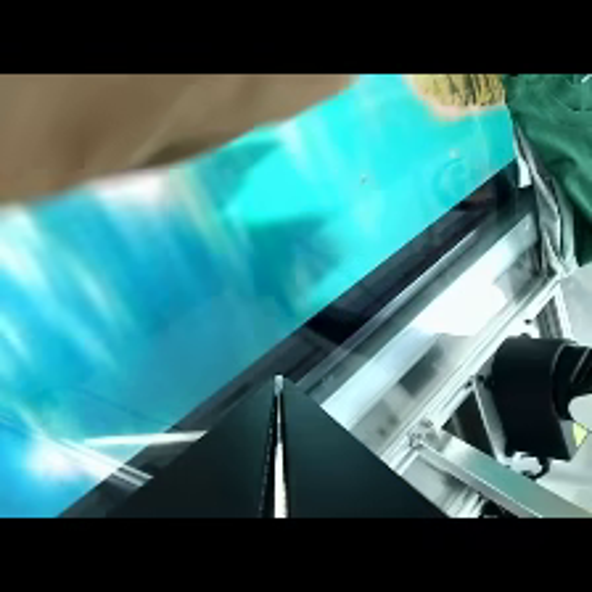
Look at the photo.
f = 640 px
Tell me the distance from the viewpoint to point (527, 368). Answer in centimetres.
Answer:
70.4 centimetres
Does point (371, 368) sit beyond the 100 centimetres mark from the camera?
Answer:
no
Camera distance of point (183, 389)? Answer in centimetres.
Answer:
51.1 centimetres
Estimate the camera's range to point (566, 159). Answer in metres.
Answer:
0.775 metres
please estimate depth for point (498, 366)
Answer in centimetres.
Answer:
72.9 centimetres
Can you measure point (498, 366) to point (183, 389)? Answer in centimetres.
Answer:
39.5 centimetres
